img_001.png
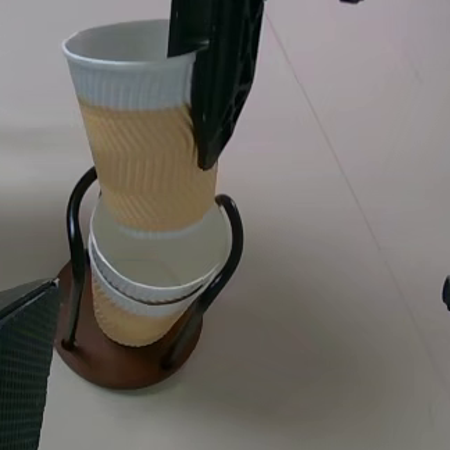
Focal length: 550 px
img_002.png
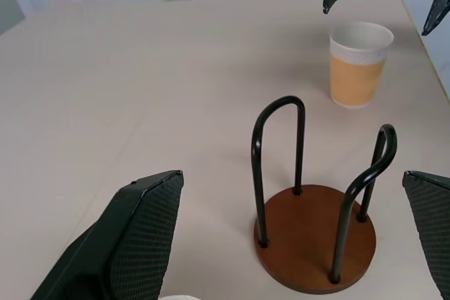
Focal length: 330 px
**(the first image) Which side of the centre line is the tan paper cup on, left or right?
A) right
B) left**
B

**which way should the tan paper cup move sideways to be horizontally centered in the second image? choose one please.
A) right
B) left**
B

